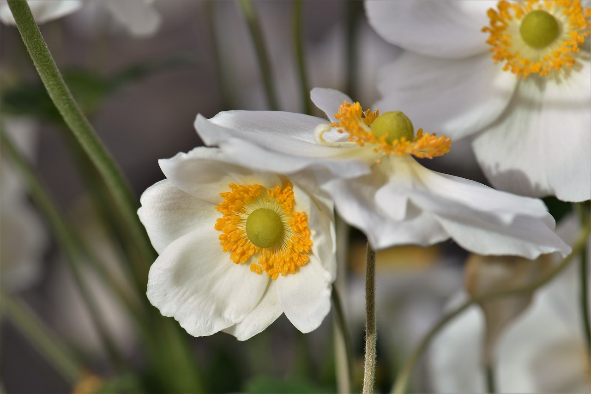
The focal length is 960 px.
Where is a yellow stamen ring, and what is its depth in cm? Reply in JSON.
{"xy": [388, 132], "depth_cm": 16.6}
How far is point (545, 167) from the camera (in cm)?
20.9
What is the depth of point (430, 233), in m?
0.16
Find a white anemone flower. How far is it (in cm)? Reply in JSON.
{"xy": [384, 177], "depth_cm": 16.9}
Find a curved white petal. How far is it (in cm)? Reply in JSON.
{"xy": [276, 142], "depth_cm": 16.5}
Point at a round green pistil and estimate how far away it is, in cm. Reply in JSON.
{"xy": [393, 126], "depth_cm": 16.6}
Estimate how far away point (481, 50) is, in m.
0.22
